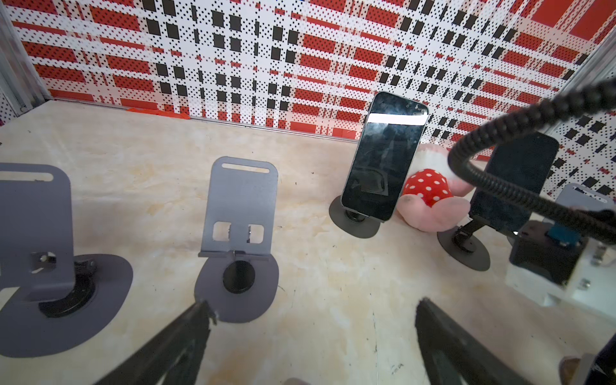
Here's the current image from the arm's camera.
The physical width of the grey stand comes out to 2.3 inches.
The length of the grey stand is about 5.7 inches.
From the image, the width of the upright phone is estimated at 2.7 inches.
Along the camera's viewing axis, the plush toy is 13.5 inches out.
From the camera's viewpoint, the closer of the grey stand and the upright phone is the grey stand.
